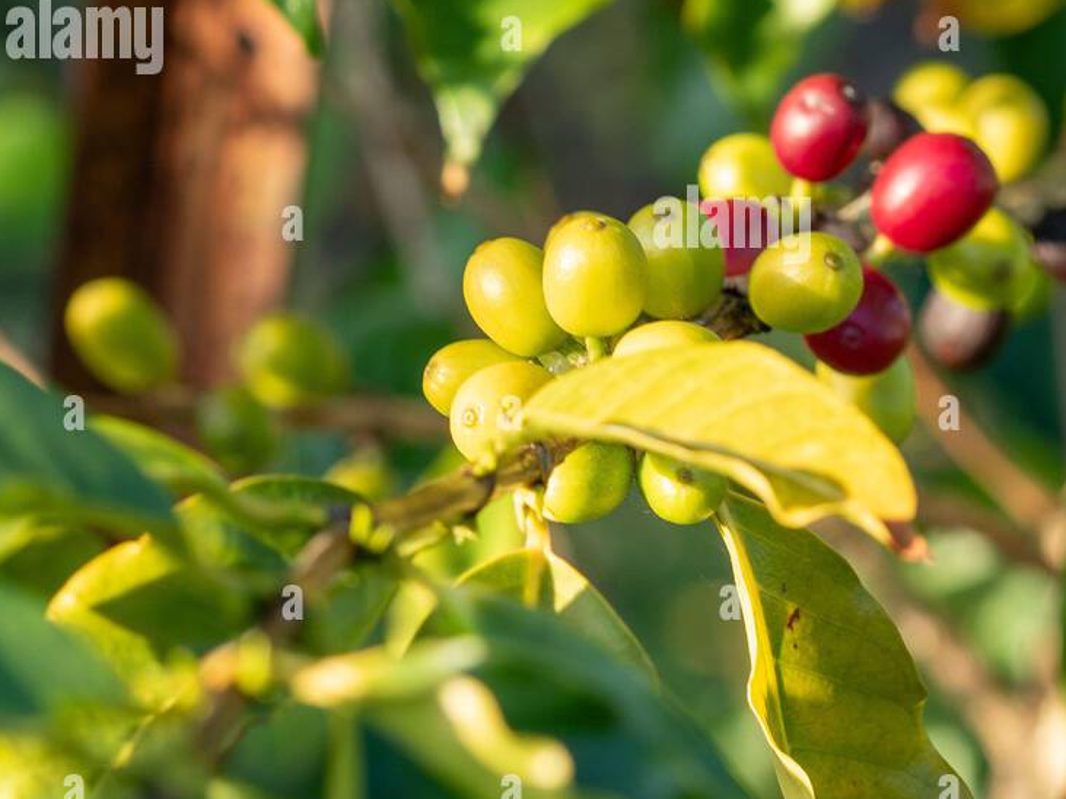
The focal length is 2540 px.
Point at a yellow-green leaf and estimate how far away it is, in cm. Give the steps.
Position in the image: (740, 429)
Endpoints: (550, 384), (915, 486)
Apparent size = √((915 - 550)² + (486 - 384)²) = 379 px
Physical size ≈ 3.7 cm
Distance = focal length · physical size / apparent size = 2540 · 3.7 / 379 = 24.8 cm
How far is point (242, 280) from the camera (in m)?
0.448
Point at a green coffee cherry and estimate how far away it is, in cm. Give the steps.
Position in the image: (594, 276)
Endpoints: (582, 210), (604, 334)
Apparent size = √((604 - 582)² + (334 - 210)²) = 126 px
Physical size ≈ 1.4 cm
Distance = focal length · physical size / apparent size = 2540 · 1.4 / 126 = 28.2 cm
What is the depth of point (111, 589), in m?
0.260
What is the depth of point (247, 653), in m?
0.255
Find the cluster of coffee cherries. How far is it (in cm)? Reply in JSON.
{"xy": [788, 267], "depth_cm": 28.2}
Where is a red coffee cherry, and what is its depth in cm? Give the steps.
Position in the image: (932, 191)
Endpoints: (877, 229), (985, 153)
Apparent size = √((985 - 877)² + (229 - 153)²) = 132 px
Physical size ≈ 1.5 cm
Distance = focal length · physical size / apparent size = 2540 · 1.5 / 132 = 28.9 cm
